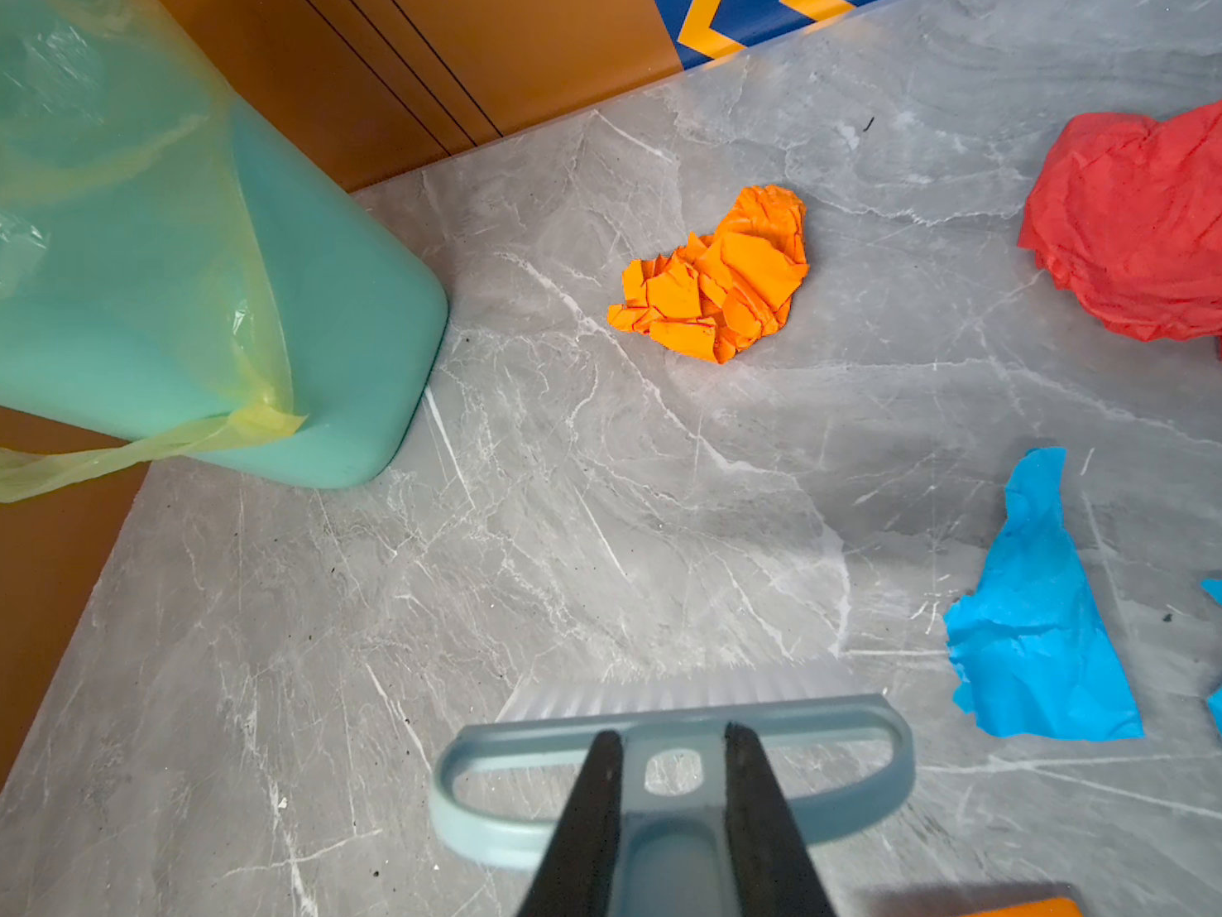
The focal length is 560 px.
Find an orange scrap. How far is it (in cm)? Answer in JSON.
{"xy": [706, 295], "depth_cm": 32.6}
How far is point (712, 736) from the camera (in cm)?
8.9
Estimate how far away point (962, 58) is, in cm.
31.9
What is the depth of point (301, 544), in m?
0.431
